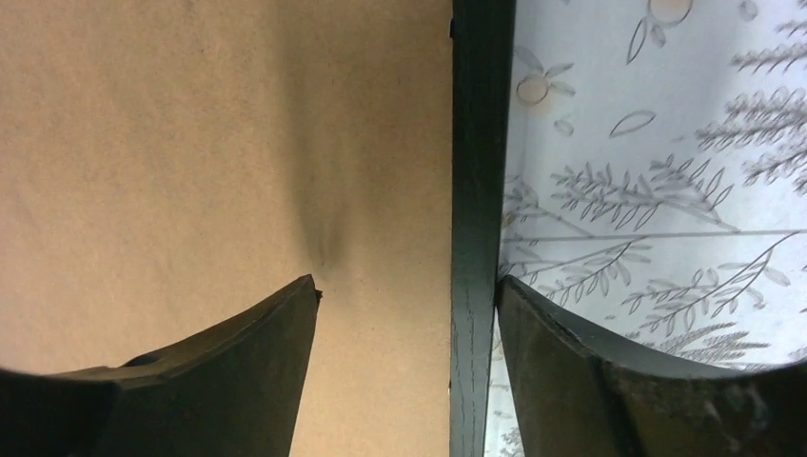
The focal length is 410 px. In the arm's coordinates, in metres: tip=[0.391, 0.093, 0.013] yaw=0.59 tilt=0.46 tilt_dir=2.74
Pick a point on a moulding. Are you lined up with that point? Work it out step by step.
Moulding: at (479, 144)
Going straight down, the gripper lands at: (406, 280)
Error right in the image: about 0.022 m
Error up in the image: about 0.051 m
Image right, in the arm's axes = (cos(yaw), sin(yaw)) = (cos(0.59), sin(0.59)) = (0.831, 0.556)
Image up, in the arm's axes = (-sin(yaw), cos(yaw)) = (-0.556, 0.831)
Move = error right * image right + error up * image up = 0.022 * (0.831, 0.556) + 0.051 * (-0.556, 0.831) = (-0.010, 0.055) m
Target = tip + move = (0.391, 0.093) + (-0.010, 0.055) = (0.381, 0.148) m
Distance to move = sqrt((-0.010)^2 + 0.055^2) = 0.056 m
Lined up (within 0.02 m)? 0.056 >= 0.02, so no
